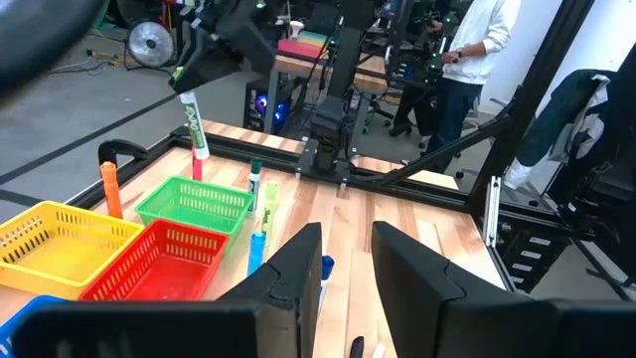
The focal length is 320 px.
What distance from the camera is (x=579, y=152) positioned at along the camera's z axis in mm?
2161

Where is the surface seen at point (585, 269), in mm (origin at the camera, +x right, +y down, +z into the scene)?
(1719, 568, 2057)

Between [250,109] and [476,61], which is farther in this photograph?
[250,109]

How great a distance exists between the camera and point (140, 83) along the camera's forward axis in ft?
11.354

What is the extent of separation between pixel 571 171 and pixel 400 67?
1413mm

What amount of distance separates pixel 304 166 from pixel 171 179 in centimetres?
29.9

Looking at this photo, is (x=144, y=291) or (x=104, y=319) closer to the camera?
(x=104, y=319)

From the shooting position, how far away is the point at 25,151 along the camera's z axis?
6.735 ft

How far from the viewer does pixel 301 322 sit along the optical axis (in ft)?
0.205

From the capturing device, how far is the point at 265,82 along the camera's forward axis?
2512mm

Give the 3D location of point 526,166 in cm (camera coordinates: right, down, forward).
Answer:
(138.8, -10.5, 214.9)

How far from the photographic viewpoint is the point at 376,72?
203.9 centimetres

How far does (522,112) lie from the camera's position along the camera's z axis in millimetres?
622

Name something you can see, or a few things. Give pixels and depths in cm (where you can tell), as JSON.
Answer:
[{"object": "person", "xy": [477, 50], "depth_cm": 184.3}, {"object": "green marker", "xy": [192, 124]}]

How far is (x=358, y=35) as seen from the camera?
2.006 feet

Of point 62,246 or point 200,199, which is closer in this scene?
point 62,246

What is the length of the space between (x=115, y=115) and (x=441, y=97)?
8.547 feet

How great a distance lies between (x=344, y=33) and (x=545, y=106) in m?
2.015
